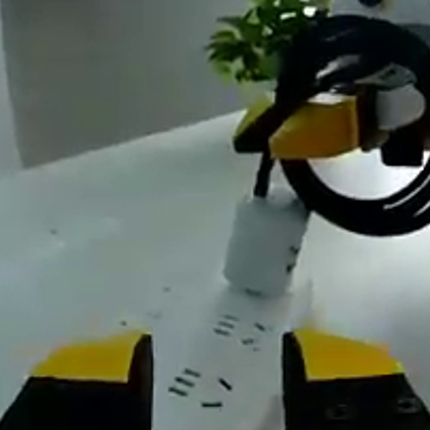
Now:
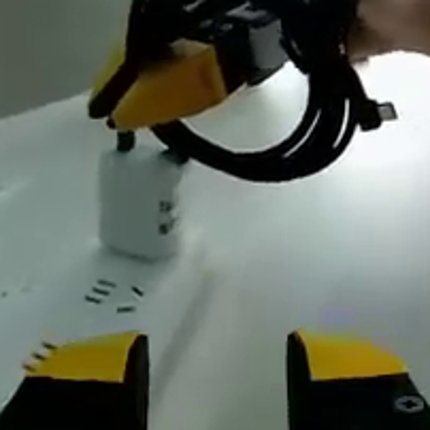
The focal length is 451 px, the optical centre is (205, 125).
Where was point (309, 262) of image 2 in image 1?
[400, 300]
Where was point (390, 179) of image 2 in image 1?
out of view
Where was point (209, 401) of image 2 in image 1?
hidden
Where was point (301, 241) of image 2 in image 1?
[390, 282]
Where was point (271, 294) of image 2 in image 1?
[370, 326]
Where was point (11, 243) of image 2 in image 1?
[114, 277]
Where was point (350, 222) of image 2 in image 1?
out of view
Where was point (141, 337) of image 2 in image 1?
on the gripper
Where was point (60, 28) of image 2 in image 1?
[123, 69]
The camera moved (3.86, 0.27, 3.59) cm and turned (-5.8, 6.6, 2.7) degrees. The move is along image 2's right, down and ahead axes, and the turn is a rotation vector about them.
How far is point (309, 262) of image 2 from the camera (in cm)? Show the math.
In image 1: (400, 300)
Lens distortion: too large to triangulate
Estimated depth ≈ 23.1 cm
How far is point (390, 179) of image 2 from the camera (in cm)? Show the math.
In image 1: out of view, so can't triangulate
Estimated depth ≈ 31.5 cm
